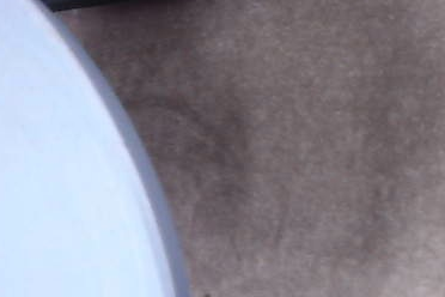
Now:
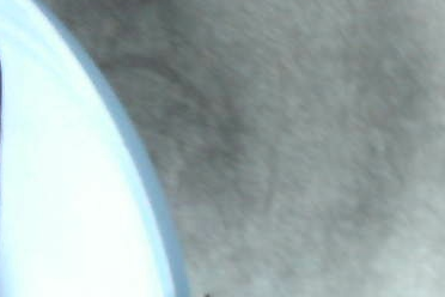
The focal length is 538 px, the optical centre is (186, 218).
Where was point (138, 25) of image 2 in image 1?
[163, 69]
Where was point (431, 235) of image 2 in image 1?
[429, 274]
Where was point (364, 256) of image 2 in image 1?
[366, 292]
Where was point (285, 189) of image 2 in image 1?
[294, 226]
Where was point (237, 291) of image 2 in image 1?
out of view
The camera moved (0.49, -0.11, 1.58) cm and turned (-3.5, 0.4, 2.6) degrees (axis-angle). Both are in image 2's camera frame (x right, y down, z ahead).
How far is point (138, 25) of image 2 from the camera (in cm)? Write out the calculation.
In image 1: (163, 69)
Lens distortion: small
Corrected for the turn = (163, 69) rotated by (3.5, -0.4, -2.6) degrees = (151, 34)
Disparity in x = 151 - 138 = 13 px
Pixels from centre = 151 - 186 = -35 px
Depth = (focal length * move right - pixels from centre * move ahead) / disparity = (538 * 0.49 - (-35) * 1.58) / 13 = (263.62 - (-55.3)) / 13 = 318.92 / 13 = 24.5 cm
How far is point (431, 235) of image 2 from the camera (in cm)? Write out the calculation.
In image 1: (429, 274)
Lens distortion: small
Corrected for the turn = (429, 274) rotated by (3.5, -0.4, -2.6) degrees = (425, 230)
Disparity in x = 425 - 431 = -6 px, too small to triangulate
Estimated depth ~ 18.8 cm
